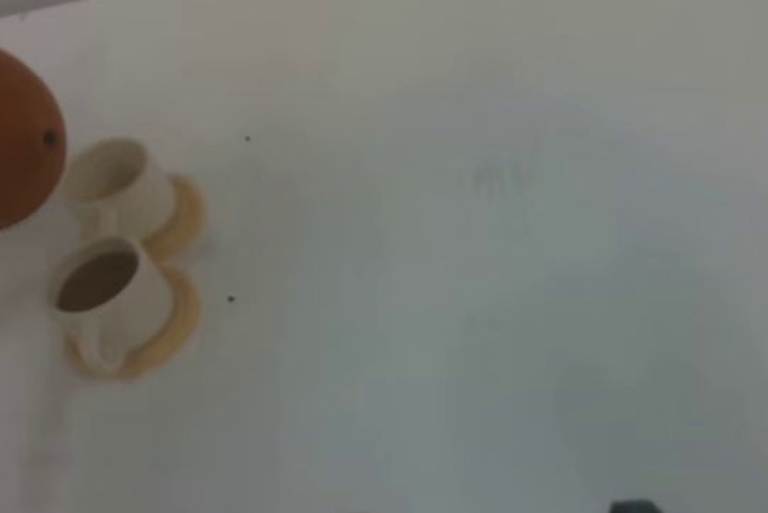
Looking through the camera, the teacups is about 48 cm away.
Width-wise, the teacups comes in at 6 cm.
